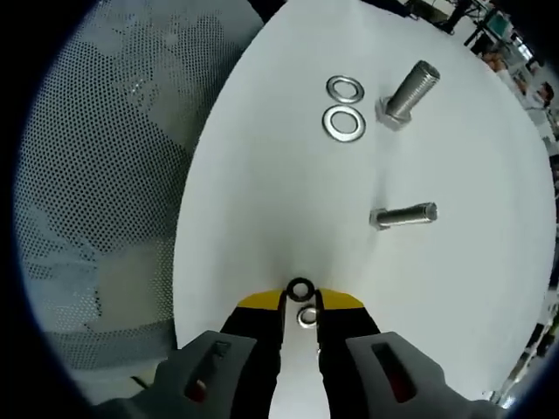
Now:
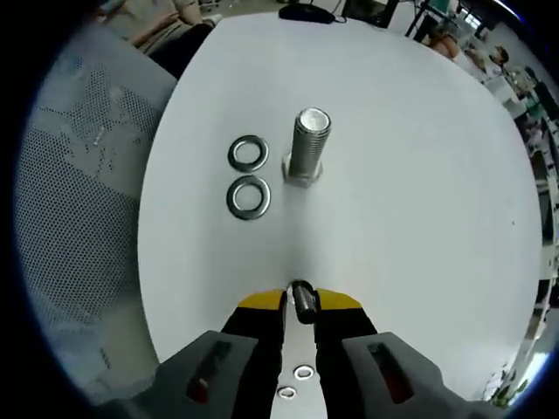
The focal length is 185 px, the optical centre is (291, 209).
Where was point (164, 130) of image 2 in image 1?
[253, 55]
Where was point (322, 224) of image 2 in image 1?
[405, 164]
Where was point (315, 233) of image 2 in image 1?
[399, 170]
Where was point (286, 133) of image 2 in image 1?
[377, 85]
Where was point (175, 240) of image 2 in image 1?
[254, 146]
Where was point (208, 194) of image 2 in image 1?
[303, 110]
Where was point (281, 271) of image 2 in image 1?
[367, 197]
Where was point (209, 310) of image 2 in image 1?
[276, 229]
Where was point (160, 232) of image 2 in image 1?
[236, 137]
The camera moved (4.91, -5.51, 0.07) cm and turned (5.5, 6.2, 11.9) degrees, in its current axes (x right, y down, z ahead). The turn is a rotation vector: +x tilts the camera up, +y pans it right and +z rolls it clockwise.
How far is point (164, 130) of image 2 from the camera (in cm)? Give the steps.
Same point in image 1: (253, 55)
Lens distortion: too large to triangulate
Estimated depth ≈ 15.7 cm
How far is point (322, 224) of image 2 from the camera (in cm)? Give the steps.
Same point in image 1: (405, 164)
Lens distortion: too large to triangulate
Estimated depth ≈ 14.7 cm
